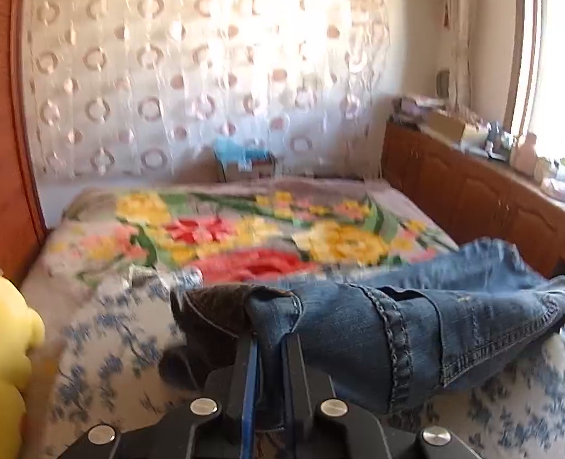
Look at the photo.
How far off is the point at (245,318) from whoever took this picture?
Around 11 cm.
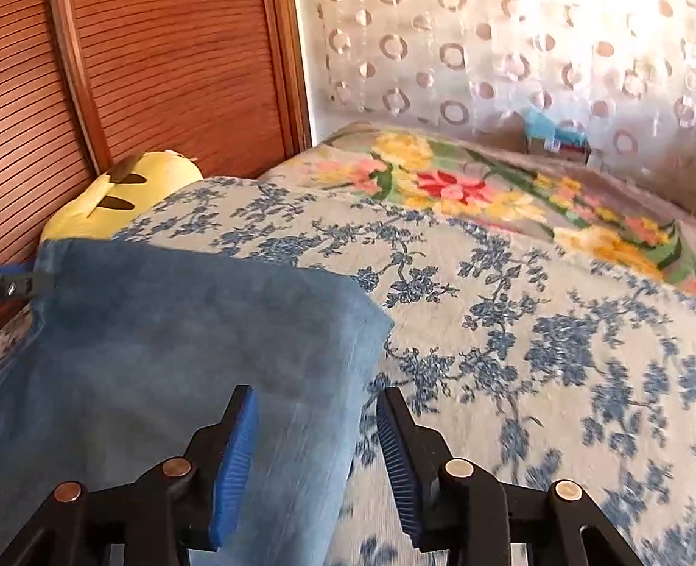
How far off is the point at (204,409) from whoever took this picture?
Around 15 cm.
